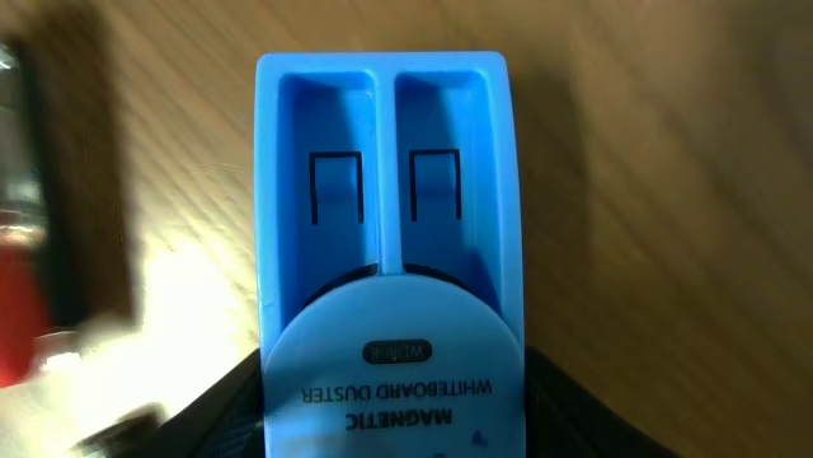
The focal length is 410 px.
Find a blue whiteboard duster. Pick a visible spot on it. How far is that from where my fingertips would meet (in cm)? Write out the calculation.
Where the fingertips would meet: pixel (401, 378), depth ≈ 9.5 cm
Blue whiteboard duster: pixel (388, 182), depth ≈ 8.0 cm
Forward = object depth - fingertip depth = 8.0 - 9.5 = -1.5 cm
Right of the fingertips ≈ -0.3 cm
Down from the fingertips ≈ -4.3 cm
Straight-line distance = sqrt(forward^2 + right^2 + down^2) = sqrt((-1.5)^2 + (-0.3)^2 + (-4.3)^2) = 4.6 cm
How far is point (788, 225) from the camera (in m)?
0.115
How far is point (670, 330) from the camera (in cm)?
11.8
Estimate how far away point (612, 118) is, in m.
0.117
